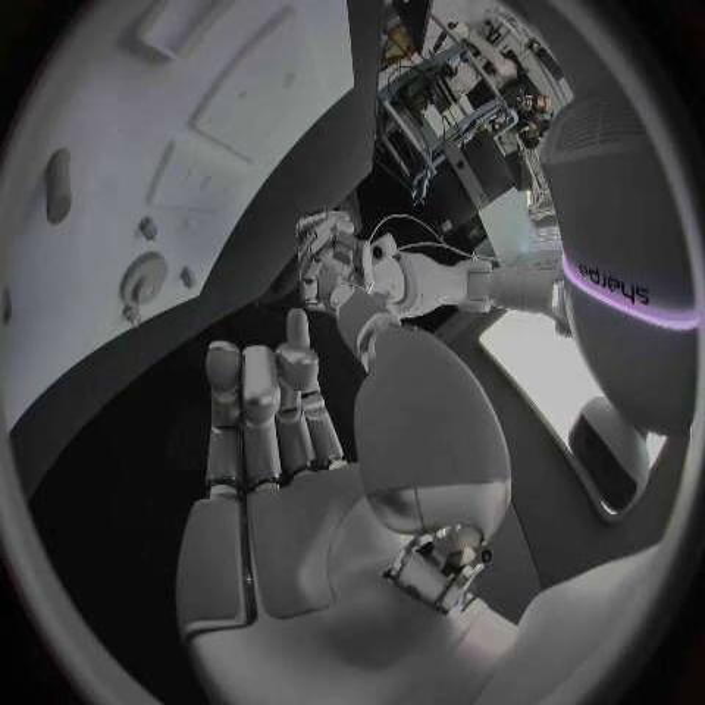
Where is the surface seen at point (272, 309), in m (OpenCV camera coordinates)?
(-0.514, -0.234, 1.286)

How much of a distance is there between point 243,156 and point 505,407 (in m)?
2.270

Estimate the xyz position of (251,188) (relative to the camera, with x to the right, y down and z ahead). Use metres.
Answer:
(-0.133, -0.182, 0.220)

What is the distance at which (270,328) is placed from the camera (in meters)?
1.182

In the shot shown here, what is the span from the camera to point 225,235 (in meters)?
0.253

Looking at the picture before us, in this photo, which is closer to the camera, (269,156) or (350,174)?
(269,156)

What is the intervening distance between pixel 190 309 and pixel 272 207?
0.229 m

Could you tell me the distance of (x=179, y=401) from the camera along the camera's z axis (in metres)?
0.542

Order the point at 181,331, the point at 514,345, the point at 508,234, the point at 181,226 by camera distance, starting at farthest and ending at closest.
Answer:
the point at 508,234
the point at 514,345
the point at 181,331
the point at 181,226

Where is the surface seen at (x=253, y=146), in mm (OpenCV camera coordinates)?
(-104, -183, 158)

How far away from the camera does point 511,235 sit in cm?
219.4

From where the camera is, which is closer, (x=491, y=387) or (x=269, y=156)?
(x=269, y=156)

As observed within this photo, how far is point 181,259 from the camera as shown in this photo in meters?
0.195

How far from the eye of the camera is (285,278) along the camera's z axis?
1085 millimetres

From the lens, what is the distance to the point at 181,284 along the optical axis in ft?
0.765

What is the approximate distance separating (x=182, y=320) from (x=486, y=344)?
2.718 m

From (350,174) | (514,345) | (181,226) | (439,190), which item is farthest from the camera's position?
(514,345)

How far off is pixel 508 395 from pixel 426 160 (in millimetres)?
1855

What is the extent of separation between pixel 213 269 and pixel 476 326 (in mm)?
2894

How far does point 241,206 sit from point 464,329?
2909 mm

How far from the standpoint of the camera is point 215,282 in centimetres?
34.4

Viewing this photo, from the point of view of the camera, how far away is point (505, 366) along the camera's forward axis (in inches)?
67.78

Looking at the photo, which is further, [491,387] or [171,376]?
[491,387]
